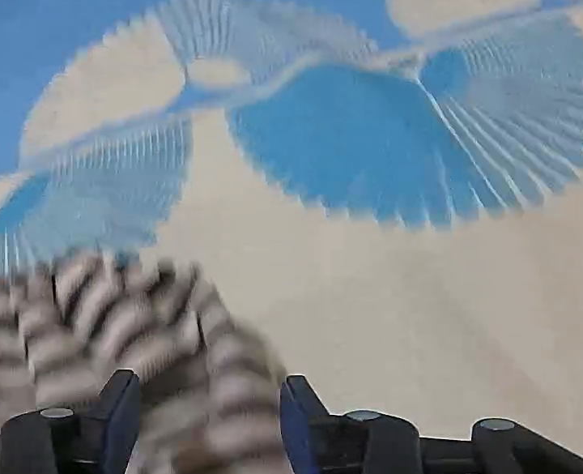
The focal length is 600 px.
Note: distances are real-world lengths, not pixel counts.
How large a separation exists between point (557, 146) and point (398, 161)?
94 millimetres

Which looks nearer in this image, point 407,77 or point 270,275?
point 270,275

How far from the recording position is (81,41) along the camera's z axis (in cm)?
49.2

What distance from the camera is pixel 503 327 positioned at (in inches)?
10.05

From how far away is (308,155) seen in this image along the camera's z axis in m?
0.346

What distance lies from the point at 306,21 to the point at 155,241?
0.731 feet

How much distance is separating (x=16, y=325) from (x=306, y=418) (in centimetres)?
13.4

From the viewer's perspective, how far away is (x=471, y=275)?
0.902 ft

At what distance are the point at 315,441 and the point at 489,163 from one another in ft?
0.850

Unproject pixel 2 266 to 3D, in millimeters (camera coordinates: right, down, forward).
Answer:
(-172, 18, 331)

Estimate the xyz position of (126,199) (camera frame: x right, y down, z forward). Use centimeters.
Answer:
(-9.8, -2.2, 34.8)

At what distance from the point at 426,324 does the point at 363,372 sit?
0.119 ft

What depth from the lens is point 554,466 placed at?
0.079m

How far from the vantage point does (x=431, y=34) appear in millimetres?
406

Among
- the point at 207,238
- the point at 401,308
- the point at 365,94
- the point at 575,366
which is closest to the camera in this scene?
the point at 575,366

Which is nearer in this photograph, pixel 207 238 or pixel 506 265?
pixel 506 265

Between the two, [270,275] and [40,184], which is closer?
[270,275]

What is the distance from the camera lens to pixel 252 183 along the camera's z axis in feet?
1.109

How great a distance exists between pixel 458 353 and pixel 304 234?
0.331 feet

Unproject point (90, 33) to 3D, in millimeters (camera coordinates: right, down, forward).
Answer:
(-177, -184, 497)

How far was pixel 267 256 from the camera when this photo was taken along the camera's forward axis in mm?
303

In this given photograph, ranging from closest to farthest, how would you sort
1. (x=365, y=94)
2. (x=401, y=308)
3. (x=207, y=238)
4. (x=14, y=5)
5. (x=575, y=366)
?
(x=575, y=366)
(x=401, y=308)
(x=207, y=238)
(x=365, y=94)
(x=14, y=5)

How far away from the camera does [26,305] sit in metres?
0.198
